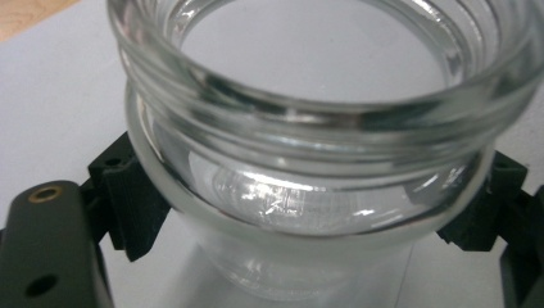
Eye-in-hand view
Prompt: Which object, the spot at pixel column 48, row 19 or the spot at pixel column 49, row 239, has more distance to the camera?
Response: The spot at pixel column 48, row 19

Prompt: Check whether the spot at pixel column 21, row 154 lies at a greater depth than the spot at pixel column 461, row 272. Return a boolean.
Response: True

Prompt: So how far away from us is the spot at pixel column 462, row 220 in this picture? Report lengths in centimetres.
Response: 7.8 cm

Prompt: Give me the range from the camera to the spot at pixel column 35, row 261. Report lengths in centimetres.
Response: 5.1 cm

